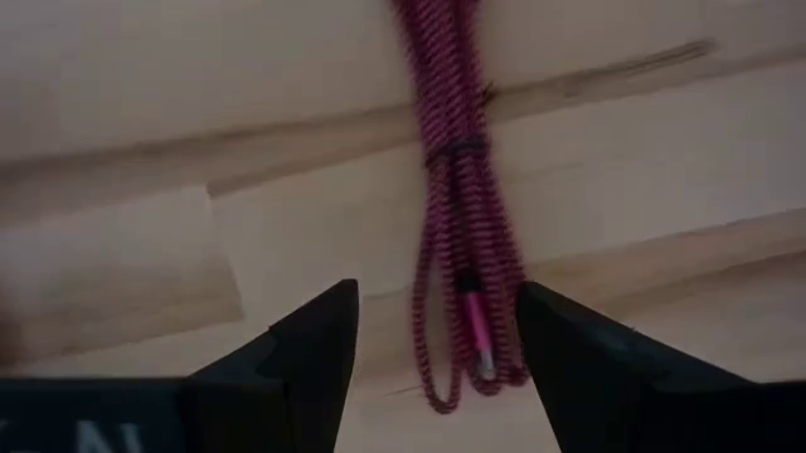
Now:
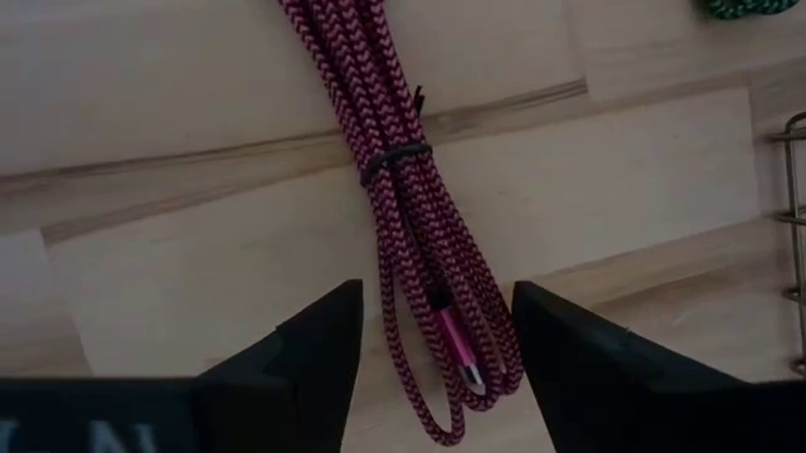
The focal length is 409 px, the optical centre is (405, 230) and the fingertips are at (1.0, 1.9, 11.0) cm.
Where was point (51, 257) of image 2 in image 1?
[213, 209]
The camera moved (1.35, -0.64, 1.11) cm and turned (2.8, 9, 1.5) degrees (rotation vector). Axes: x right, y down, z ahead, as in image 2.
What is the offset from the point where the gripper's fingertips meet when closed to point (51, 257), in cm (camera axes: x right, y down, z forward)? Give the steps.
Same point in image 1: (213, 209)
Lens distortion: small
With the camera's turn undone = (213, 209) rotated by (-2.8, -9, -1.5) degrees = (128, 234)
Disparity in x = 128 - 51 = 77 px
Pixels from centre = 128 - 405 = -277 px
Depth = (focal length * move right - pixels from centre * move ahead) / disparity = (409 * 1.35 - (-277) * 1.11) / 77 = (552.15 - (-307.47)) / 77 = 859.62 / 77 = 11.2 cm
Right of the camera: about -9.9 cm
Down from the camera: about 0.8 cm
From the fingertips = (right, down, depth) - fingertips = (-9.9, 0.8, 11.2) - (1.0, 1.9, 11.0) = (-10.9, -1.1, 0.2) cm
If I closed now, would that point be between the fingertips? no
